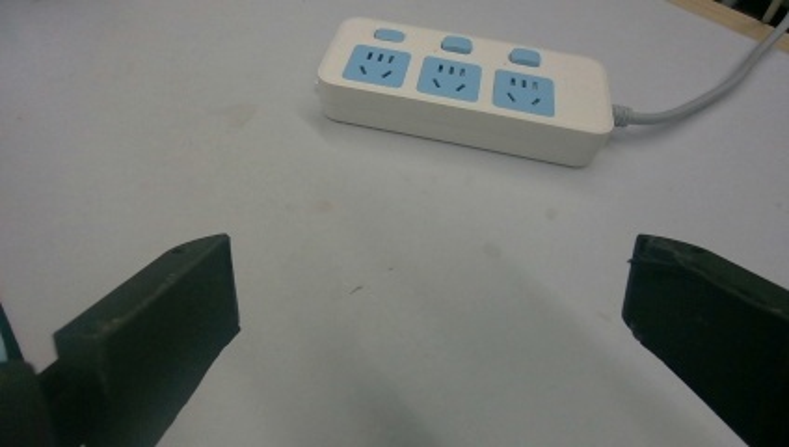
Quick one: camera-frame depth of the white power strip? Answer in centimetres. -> 22.1
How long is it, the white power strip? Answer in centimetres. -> 16.2
